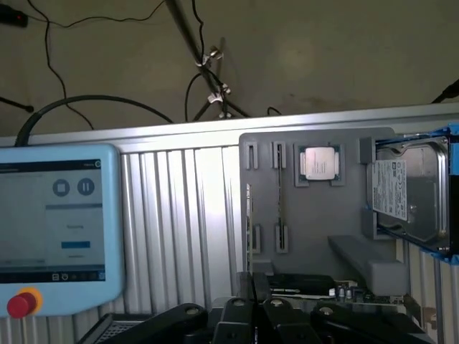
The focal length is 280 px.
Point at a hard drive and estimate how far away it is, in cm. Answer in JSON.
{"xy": [410, 204], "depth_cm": 27.5}
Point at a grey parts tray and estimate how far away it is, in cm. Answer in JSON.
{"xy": [323, 211], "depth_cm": 38.3}
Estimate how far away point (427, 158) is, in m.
0.246
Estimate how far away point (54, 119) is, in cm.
129.1
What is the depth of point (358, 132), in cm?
37.7
